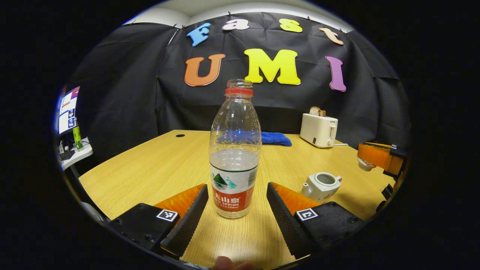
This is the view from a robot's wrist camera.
From this photo, how wide is the bottle at (235, 132)? Round it.
Answer: 5 cm.
Which one is closer up, the white toaster or the bottle at (235, 132)?
Answer: The bottle.
In the actual world, the white toaster at (319, 126) is how far from the bottle at (235, 132)? Round it.
Answer: 47 cm.
